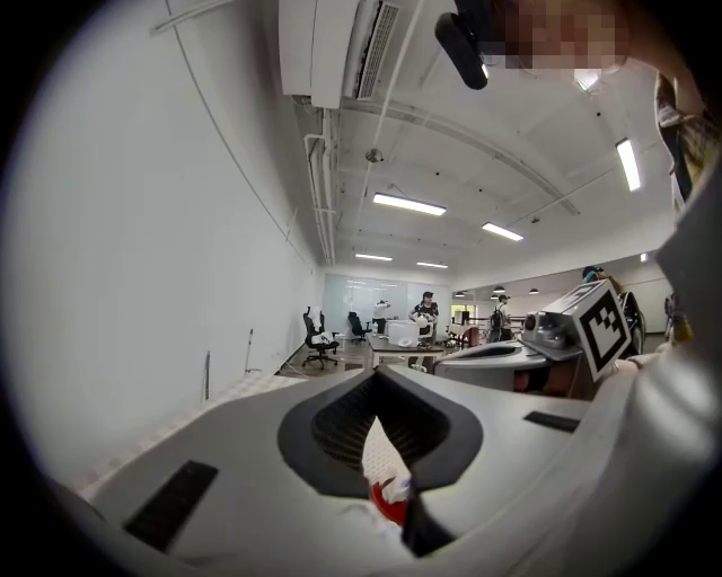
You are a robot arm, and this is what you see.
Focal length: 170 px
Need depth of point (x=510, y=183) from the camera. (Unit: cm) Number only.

240

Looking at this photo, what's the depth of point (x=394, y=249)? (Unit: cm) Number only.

575

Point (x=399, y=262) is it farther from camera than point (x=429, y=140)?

yes

